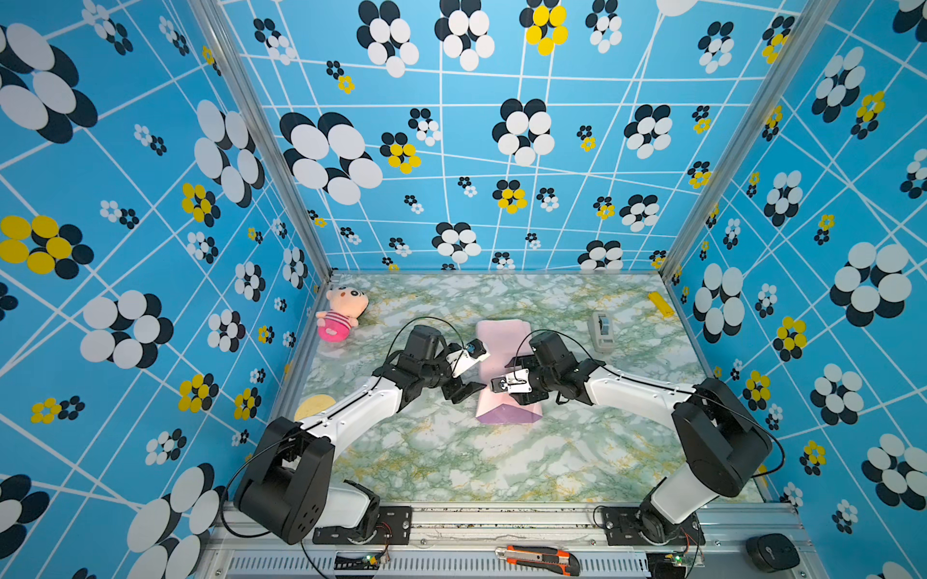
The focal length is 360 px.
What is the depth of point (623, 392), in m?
0.58
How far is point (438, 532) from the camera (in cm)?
74.8
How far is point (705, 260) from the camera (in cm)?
107.6
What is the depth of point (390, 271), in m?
1.28
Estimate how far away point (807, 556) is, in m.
0.72
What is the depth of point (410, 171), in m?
0.99
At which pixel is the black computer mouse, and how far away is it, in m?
(771, 553), 0.694 m
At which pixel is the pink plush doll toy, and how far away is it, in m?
(346, 305), 1.056 m
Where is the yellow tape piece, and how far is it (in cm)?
(664, 307), 111.8 cm
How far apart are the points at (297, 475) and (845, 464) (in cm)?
94.7
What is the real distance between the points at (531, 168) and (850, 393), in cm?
83.0
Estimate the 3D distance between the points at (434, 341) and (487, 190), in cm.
54.8
